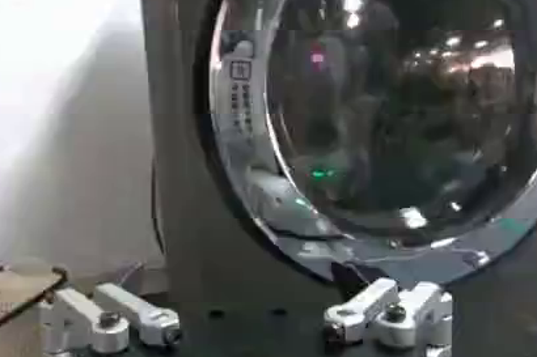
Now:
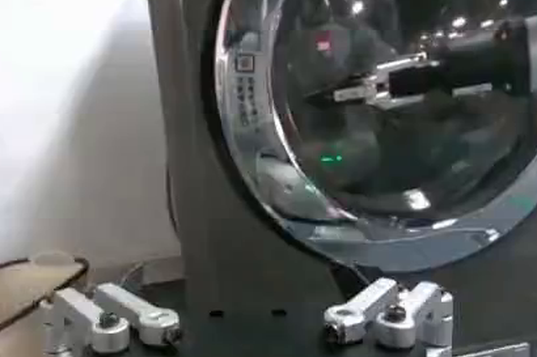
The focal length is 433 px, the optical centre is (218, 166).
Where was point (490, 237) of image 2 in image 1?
[480, 259]
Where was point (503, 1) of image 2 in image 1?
[498, 22]
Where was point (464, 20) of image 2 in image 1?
[458, 39]
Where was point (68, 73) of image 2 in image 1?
[53, 76]
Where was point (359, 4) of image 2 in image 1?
[355, 18]
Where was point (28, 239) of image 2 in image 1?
[4, 247]
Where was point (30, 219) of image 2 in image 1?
[7, 225]
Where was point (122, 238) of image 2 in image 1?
[102, 248]
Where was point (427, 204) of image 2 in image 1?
[423, 223]
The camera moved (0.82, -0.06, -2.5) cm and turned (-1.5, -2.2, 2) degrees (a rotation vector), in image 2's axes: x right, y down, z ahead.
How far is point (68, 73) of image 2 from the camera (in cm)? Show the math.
Same point in image 1: (53, 76)
Lens distortion: small
Corrected for the turn = (53, 76) rotated by (1.5, 2.2, -2) degrees = (68, 71)
Shift in y = 71 − 73 = -2 px, too small to triangulate
Estimated depth ≈ 139.9 cm
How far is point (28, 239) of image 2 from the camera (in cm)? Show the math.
Same point in image 1: (4, 247)
Lens distortion: small
Corrected for the turn = (4, 247) rotated by (1.5, 2.2, -2) degrees = (28, 241)
Shift in y = 241 − 239 = 2 px, too small to triangulate
Estimated depth ≈ 146.3 cm
